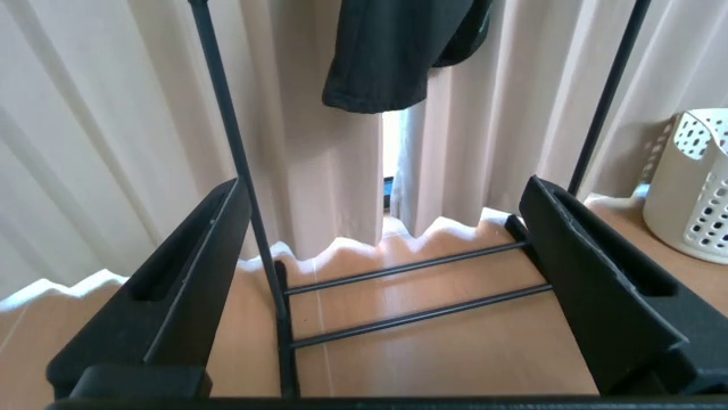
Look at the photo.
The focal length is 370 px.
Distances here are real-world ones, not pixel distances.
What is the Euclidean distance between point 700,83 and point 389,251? 1013 mm
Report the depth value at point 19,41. 712 mm
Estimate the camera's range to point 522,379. 838 mm
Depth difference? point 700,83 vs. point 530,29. 173 mm
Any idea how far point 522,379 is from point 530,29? 817 mm
